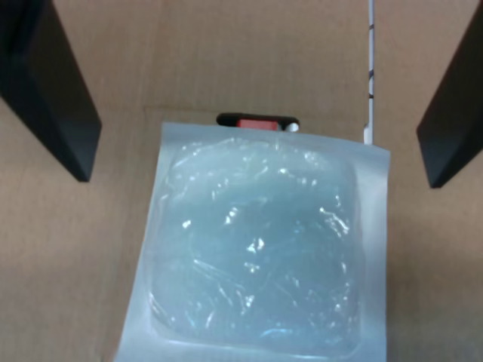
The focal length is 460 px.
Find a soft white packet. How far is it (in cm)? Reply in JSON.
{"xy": [195, 151], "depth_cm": 12.5}
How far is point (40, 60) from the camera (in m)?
0.086
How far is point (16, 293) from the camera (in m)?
0.137
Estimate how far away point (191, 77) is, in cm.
16.2
